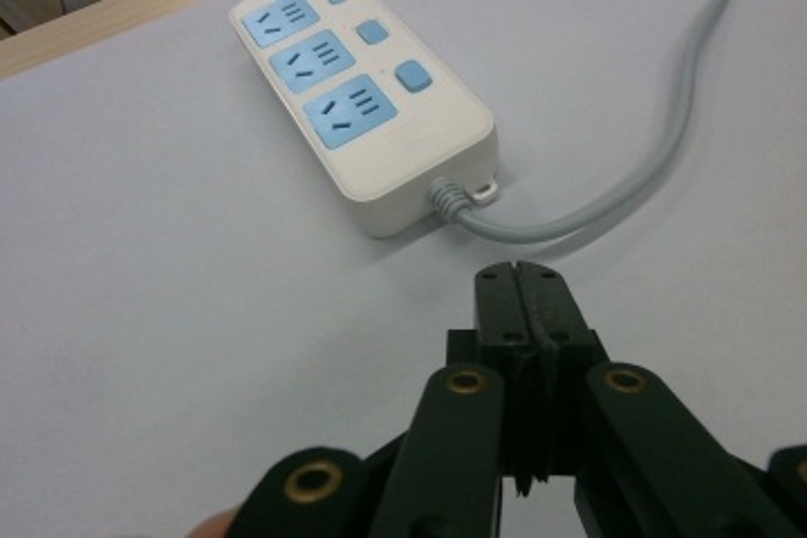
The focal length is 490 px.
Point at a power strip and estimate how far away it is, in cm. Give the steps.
Location: (393, 122)
Opposite edges: (307, 139), (435, 57)
Apparent span = sqrt((435 - 307)^2 + (139 - 57)^2) = 152 px
True span: about 7.0 cm
Distance from the camera = focal length * true span / apparent span = 490 * 7.0 / 152 = 22.6 cm
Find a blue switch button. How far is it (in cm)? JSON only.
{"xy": [413, 77], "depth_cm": 21.5}
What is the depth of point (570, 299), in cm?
10.0
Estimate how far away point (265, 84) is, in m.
0.272
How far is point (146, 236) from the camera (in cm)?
22.8
